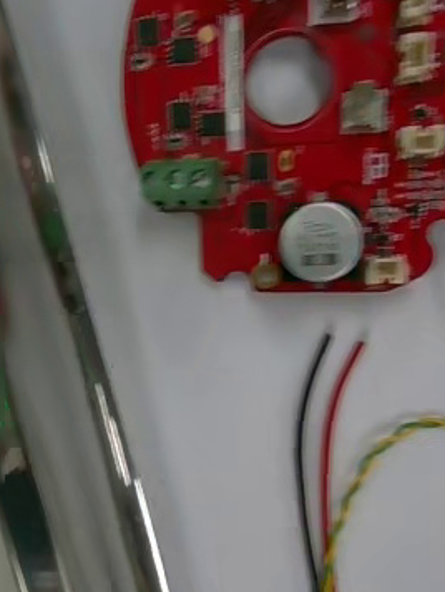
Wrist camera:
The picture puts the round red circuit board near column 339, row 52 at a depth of 14.6 centimeters.
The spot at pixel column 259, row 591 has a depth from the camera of 16.6 centimeters.
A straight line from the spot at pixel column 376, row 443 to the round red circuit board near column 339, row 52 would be 9.1 centimeters long.
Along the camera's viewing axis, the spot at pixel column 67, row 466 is 14.5 centimeters out.
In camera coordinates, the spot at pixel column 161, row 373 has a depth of 16.1 centimeters.
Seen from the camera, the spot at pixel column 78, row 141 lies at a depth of 15.5 centimeters.
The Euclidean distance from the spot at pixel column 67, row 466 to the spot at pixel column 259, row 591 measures 6.3 centimeters.
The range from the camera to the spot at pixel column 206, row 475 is 16.3 centimeters.
